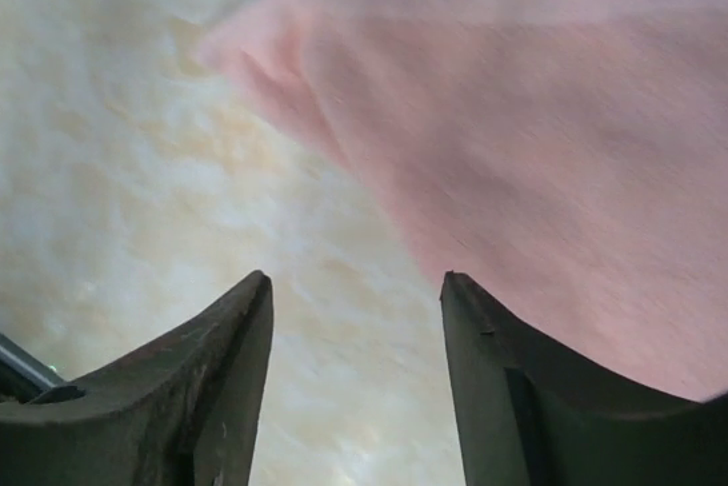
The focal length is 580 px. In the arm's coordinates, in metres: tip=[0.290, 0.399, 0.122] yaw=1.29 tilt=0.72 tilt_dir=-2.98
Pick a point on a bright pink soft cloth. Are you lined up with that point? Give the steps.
Bright pink soft cloth: pixel (644, 147)
Where the gripper would land if it went straight down: (451, 199)
Gap right in the image ≈ 0.072 m
Gap up in the image ≈ 0.026 m
Image right, in the arm's axes = (cos(yaw), sin(yaw)) = (cos(1.29), sin(1.29)) = (0.277, 0.961)
Image up, in the arm's axes = (-sin(yaw), cos(yaw)) = (-0.961, 0.277)
Move = gap right · image right + gap up · image up = 0.072 · (0.277, 0.961) + 0.026 · (-0.961, 0.277) = (-0.005, 0.076) m
New position = tip + move = (0.290, 0.399) + (-0.005, 0.076) = (0.285, 0.475) m
Distance to move = √((-0.005)² + 0.076²) = 0.076 m
Lined up (within 0.02 m)? 0.076 ≥ 0.02, so no
